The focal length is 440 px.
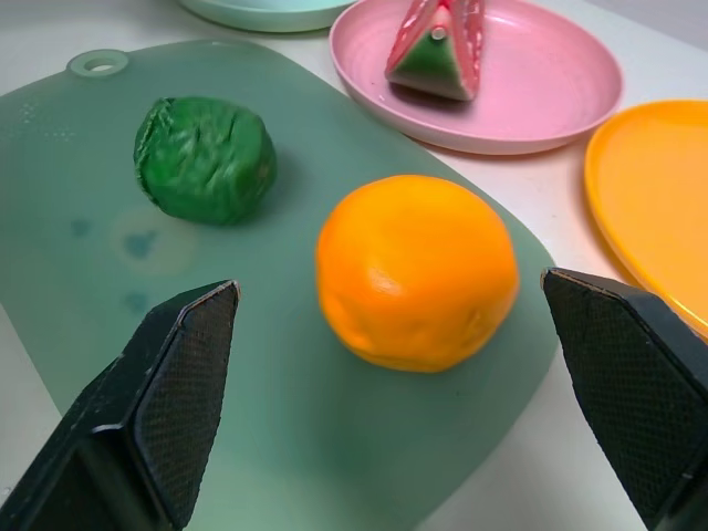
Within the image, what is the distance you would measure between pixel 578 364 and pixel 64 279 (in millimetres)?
197

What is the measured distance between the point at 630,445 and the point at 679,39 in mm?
472

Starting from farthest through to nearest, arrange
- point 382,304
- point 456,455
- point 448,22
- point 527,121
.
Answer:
1. point 527,121
2. point 448,22
3. point 456,455
4. point 382,304

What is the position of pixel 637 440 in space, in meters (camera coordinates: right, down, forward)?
(0.047, 0.028, 0.070)

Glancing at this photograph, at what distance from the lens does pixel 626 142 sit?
268 millimetres

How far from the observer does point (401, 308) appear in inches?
5.13

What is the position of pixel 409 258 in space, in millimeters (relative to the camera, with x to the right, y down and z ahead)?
(19, -2, 135)

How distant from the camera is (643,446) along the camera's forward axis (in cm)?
6.8

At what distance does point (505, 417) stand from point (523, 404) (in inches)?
0.40

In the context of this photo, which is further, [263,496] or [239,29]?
[239,29]

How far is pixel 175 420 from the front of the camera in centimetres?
6.6

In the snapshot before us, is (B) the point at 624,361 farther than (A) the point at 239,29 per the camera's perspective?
No

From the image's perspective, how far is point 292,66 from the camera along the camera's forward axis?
11.99 inches

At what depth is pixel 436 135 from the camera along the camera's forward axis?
0.812 feet

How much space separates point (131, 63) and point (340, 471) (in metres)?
0.290

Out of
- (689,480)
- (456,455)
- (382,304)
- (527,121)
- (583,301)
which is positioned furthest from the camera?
(527,121)

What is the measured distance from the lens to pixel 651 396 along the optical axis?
0.218 ft

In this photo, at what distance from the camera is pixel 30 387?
0.159m

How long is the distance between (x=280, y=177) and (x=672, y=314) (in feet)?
0.640

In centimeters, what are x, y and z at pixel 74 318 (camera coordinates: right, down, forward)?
(-11.2, 2.2, 17.7)

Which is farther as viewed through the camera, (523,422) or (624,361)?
(523,422)

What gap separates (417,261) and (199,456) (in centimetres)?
8.3

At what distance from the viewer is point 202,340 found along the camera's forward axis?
0.254 ft
